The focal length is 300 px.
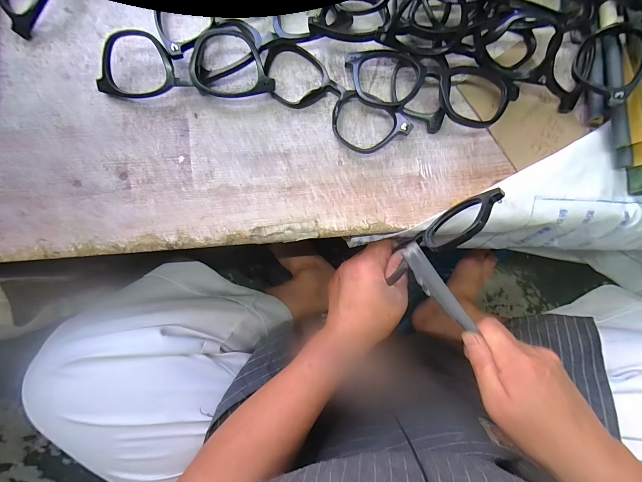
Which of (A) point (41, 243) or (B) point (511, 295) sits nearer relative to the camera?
(A) point (41, 243)

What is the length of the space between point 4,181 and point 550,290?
1304mm

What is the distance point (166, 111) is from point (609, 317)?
558 mm

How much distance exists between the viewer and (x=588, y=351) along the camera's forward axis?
351 millimetres

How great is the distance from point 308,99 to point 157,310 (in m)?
0.27

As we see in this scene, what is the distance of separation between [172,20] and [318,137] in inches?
6.19

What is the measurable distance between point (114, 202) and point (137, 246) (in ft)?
0.13

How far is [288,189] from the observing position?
256 millimetres

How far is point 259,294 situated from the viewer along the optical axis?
1.411 ft

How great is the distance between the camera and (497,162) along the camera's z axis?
0.26m

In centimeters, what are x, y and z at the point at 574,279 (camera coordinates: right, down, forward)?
(82.9, 12.7, 99.0)

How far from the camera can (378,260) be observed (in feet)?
0.89

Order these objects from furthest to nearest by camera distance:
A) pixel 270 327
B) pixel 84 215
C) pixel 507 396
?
pixel 270 327, pixel 84 215, pixel 507 396

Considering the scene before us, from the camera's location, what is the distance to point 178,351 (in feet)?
1.00

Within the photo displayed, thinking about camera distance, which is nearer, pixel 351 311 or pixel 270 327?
pixel 351 311

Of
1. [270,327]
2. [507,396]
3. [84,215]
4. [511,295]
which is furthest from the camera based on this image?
[511,295]

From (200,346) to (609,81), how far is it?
1.451 feet

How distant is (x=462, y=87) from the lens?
0.866 feet

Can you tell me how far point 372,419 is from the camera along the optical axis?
0.32m

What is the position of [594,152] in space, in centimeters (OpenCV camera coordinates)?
(23.1, -7.5, 25.6)

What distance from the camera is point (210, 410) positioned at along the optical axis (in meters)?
0.30

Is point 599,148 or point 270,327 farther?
point 270,327

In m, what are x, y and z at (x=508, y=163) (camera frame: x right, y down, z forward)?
(0.163, -0.068, 0.263)
